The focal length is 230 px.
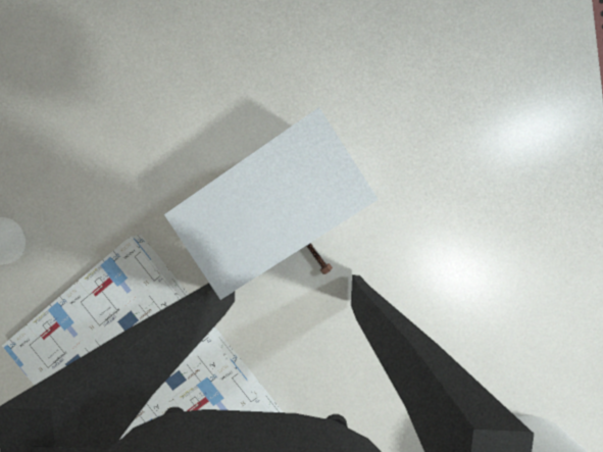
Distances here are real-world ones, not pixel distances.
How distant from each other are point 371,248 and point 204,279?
5.21 inches

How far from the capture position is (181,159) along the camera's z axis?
0.579 feet

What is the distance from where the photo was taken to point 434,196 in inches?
6.45

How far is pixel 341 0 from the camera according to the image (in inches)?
6.13

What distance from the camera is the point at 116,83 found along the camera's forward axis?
0.573 ft

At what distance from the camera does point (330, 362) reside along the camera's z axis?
0.18 meters

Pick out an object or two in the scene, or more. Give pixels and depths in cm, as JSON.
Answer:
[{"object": "block", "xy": [271, 204], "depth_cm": 11.2}, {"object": "bolt", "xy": [319, 259], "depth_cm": 17.0}, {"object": "book", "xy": [120, 306], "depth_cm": 18.1}]

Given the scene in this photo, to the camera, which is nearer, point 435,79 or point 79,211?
point 435,79

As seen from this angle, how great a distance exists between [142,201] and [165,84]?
91 millimetres

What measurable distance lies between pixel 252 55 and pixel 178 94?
63mm

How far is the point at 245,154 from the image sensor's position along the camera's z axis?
0.565ft

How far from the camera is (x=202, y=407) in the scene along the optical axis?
18.3cm

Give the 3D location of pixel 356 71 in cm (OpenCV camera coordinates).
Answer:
(4.0, -11.1, 16.0)

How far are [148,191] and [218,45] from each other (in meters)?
0.12

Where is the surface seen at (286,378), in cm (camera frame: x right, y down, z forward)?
(-1.2, 12.0, 18.7)

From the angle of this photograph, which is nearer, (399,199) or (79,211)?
(399,199)

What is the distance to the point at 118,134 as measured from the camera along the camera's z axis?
179 millimetres
